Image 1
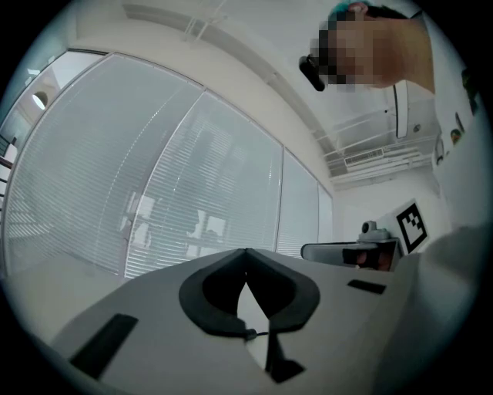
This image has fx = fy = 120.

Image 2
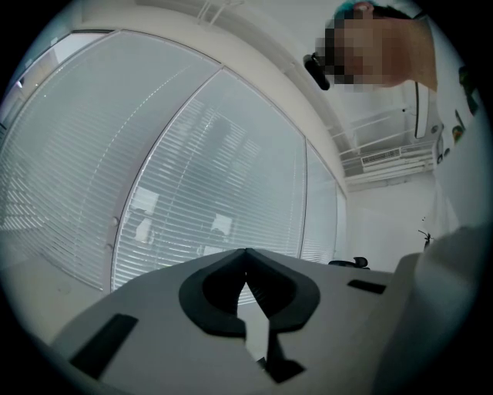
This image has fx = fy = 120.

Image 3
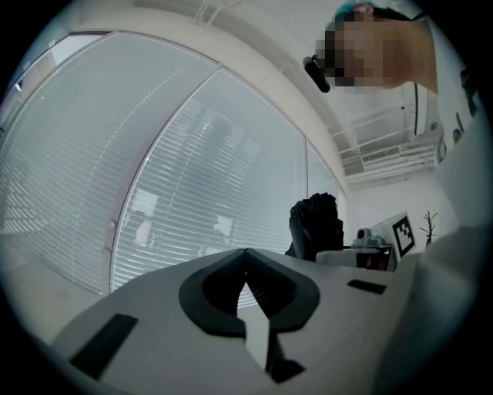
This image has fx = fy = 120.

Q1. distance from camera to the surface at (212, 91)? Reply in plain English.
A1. 1.9ft or so.

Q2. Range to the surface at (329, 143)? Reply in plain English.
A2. 6.6ft from the camera.

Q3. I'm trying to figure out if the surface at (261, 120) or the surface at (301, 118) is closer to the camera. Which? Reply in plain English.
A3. Should be the surface at (261, 120).

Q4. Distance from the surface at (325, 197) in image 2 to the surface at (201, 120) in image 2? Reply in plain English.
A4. Straight line: 5.1ft.

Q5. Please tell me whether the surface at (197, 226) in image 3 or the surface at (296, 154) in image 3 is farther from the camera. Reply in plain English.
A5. The farther one is the surface at (296, 154) in image 3.

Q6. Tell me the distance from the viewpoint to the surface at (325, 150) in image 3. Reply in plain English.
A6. It's about 5.5ft away.

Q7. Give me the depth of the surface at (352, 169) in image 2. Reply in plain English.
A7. The camera is 8.2ft from the surface at (352, 169) in image 2.

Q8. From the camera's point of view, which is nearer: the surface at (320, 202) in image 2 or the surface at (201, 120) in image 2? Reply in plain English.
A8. The surface at (201, 120) in image 2 is the nearer one.

